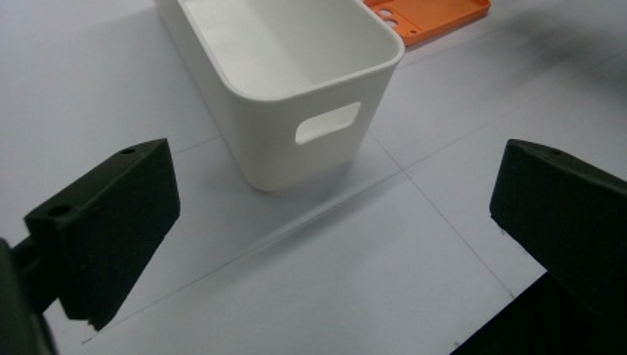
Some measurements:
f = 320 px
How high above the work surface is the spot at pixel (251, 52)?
0.0 centimeters
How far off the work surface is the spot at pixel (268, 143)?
6.0 centimeters
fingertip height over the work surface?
10.5 centimeters
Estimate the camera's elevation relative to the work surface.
19.3 centimeters
